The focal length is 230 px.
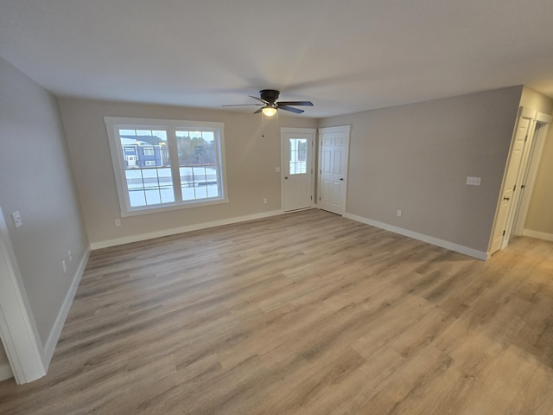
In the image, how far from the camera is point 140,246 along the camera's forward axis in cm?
409

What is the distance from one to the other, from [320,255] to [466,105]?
3098 millimetres

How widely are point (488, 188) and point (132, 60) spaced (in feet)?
15.2

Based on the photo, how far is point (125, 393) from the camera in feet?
5.35

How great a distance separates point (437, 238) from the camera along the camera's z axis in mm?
3984

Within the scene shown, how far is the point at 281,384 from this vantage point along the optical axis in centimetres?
169

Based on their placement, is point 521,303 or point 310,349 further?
point 521,303

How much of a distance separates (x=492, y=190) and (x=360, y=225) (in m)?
2.28

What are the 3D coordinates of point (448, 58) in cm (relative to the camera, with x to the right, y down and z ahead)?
(155, -134, 208)

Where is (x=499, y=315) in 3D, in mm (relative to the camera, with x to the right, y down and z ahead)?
(2262, 1089, 2340)

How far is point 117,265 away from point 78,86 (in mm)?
2428

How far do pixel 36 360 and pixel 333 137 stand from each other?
5.80 m

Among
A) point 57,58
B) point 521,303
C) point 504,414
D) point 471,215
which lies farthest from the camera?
point 471,215

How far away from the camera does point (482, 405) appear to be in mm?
1529

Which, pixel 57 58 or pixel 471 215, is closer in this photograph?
pixel 57 58

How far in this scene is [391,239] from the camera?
4.26 meters

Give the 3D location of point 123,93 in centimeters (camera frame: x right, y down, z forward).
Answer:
(-215, -160, 325)

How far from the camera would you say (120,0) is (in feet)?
4.17

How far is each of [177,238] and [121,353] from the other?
2658 mm

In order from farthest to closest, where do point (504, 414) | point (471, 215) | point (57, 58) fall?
point (471, 215), point (57, 58), point (504, 414)

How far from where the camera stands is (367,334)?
212 centimetres

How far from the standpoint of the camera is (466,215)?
11.8ft

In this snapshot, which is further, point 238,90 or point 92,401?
point 238,90
